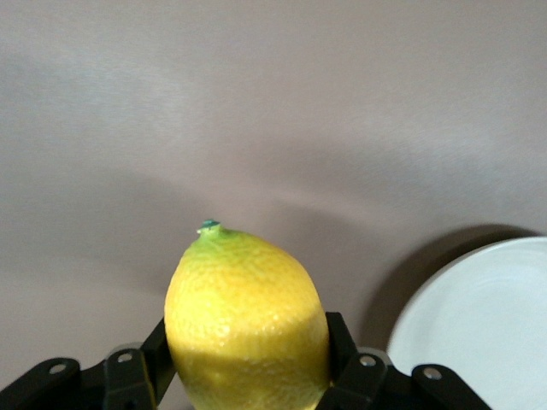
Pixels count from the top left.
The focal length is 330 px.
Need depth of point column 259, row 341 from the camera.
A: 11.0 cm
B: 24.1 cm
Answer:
A
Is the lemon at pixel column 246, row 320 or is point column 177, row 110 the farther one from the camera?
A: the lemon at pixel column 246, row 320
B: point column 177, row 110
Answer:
B
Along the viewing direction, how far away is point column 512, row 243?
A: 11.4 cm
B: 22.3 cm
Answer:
B
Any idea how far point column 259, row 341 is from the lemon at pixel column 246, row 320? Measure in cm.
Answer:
0.8 cm
